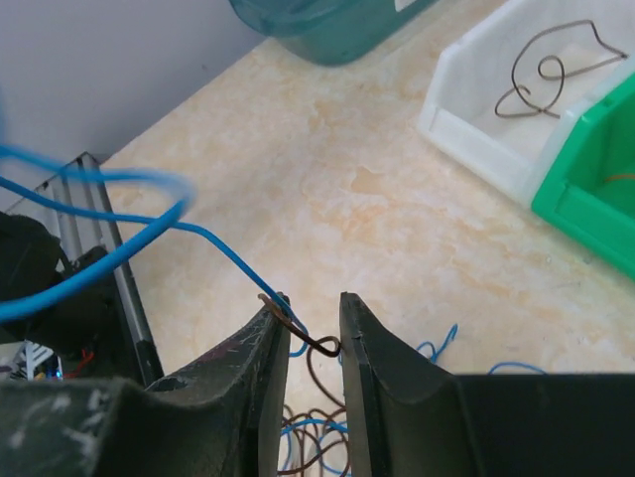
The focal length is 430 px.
From the lens, point column 602, row 397 is about 0.033m away.
The scene depth at point column 519, row 78 is 0.361m.
The actual distance between point column 519, row 78 and point column 212, row 20 is close to 0.431m.
